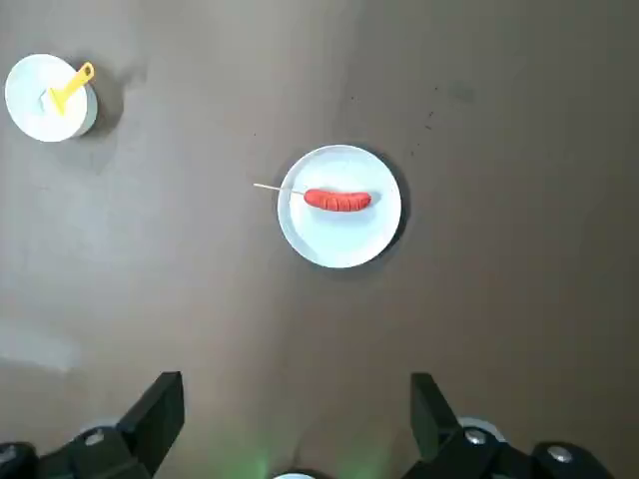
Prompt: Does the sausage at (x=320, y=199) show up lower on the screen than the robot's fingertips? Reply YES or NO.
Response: NO

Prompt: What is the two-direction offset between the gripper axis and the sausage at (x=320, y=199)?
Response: 0.7 cm right, 6.8 cm up

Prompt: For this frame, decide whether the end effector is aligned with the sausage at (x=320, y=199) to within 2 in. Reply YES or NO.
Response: NO

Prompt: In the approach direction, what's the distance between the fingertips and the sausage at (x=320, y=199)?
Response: approximately 41.9 cm

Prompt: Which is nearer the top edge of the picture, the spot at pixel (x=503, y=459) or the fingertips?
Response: the fingertips

